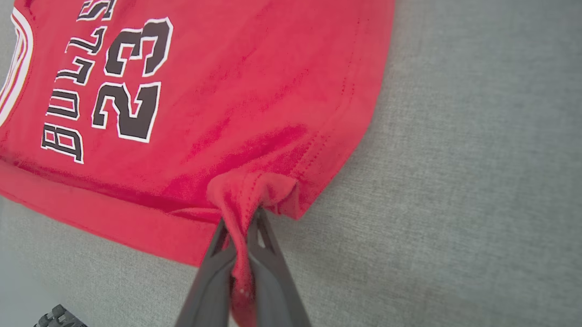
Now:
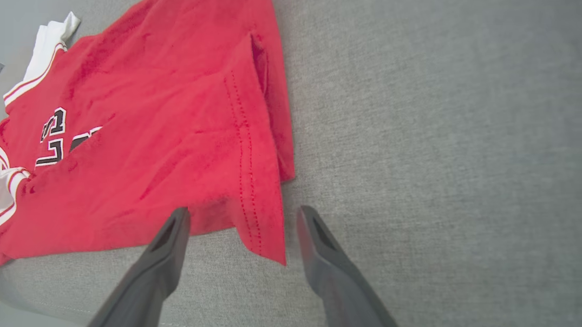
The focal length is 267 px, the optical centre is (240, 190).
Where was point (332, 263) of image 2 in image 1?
on the gripper
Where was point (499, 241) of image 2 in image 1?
out of view
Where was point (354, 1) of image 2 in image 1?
[463, 234]
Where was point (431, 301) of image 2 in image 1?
out of view
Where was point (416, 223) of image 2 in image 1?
out of view
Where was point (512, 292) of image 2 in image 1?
out of view
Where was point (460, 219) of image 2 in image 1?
out of view
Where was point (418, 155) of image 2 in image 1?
out of view
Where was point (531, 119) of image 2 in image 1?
out of view
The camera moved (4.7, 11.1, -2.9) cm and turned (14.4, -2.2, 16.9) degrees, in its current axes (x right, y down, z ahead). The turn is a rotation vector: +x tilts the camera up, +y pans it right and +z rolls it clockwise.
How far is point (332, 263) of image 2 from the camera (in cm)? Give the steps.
Same point in image 1: it moves with the camera, so can't triangulate
Depth ≈ 7.8 cm
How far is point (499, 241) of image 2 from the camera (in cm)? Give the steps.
Same point in image 1: out of view, so can't triangulate
Depth ≈ 9.2 cm
